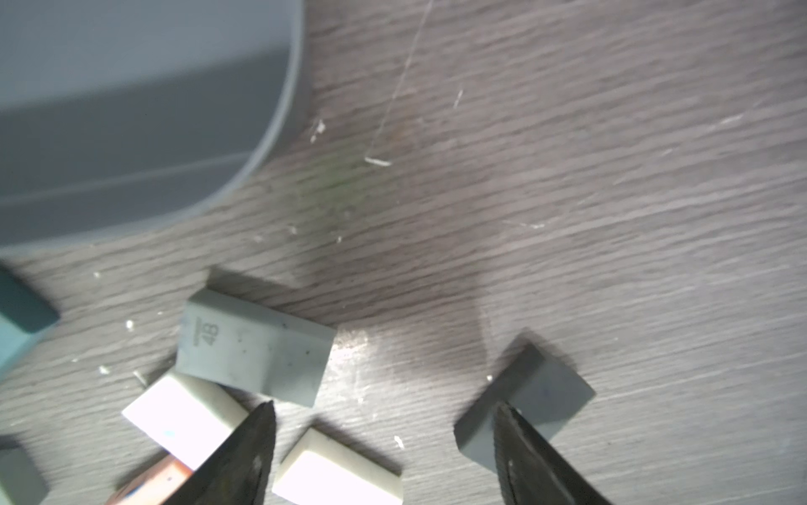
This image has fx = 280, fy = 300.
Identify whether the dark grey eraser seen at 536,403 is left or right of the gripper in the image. right
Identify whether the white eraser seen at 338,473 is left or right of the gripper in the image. left
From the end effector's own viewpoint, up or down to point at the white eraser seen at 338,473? down
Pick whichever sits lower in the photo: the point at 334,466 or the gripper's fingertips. the point at 334,466
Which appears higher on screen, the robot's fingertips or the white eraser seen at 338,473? the robot's fingertips
